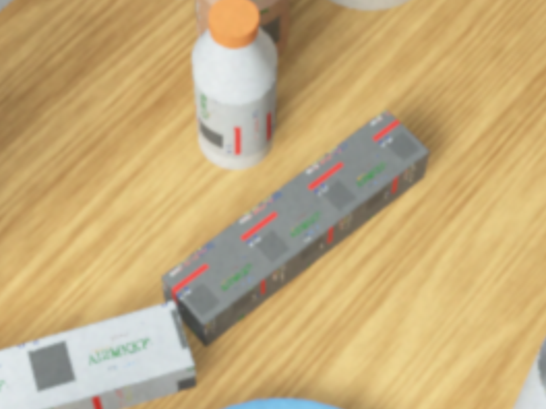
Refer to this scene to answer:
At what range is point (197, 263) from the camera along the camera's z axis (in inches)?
35.48

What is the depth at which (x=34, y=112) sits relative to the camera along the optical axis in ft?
3.26

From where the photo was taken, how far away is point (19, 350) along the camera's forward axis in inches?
34.39

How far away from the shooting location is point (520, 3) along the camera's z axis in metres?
1.04

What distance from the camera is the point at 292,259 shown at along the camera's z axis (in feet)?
2.98

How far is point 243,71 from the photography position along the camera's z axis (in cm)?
88.0

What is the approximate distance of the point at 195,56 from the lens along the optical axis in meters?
0.90
